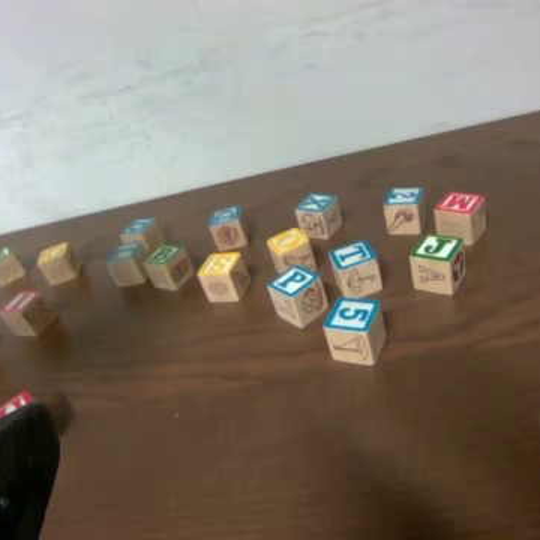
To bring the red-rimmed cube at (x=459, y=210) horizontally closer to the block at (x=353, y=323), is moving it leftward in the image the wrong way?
No.
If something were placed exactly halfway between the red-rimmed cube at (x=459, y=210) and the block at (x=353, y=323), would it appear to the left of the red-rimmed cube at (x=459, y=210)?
Yes.
